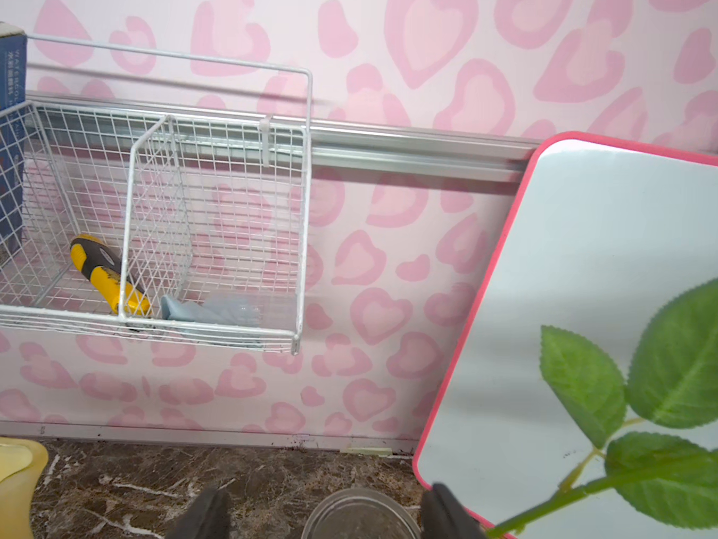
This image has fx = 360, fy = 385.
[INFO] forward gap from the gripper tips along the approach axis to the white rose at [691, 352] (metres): 0.056
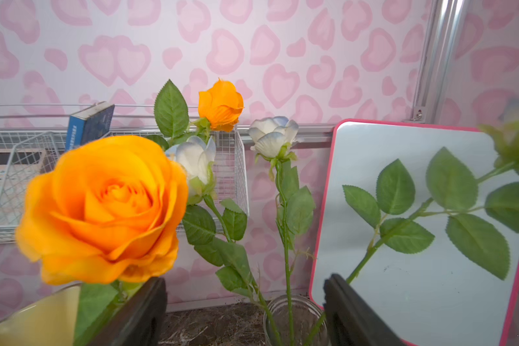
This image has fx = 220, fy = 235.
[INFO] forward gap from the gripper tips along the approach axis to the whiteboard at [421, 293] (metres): 0.178
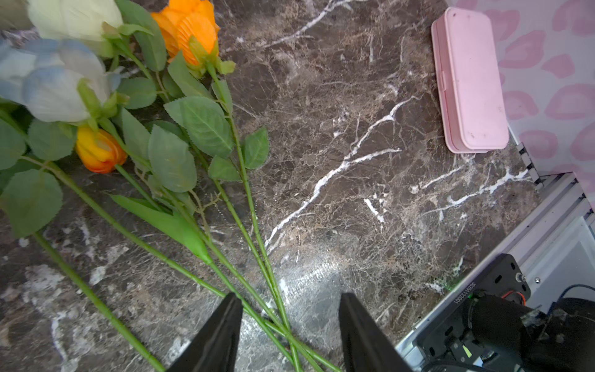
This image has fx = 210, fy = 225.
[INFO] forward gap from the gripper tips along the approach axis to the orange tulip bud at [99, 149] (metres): 0.120
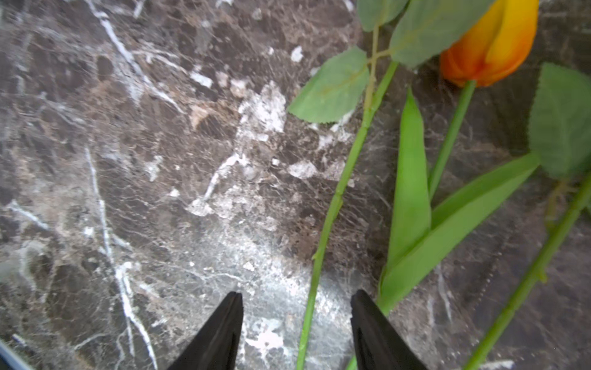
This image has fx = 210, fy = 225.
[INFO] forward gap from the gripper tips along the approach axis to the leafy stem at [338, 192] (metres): 0.055
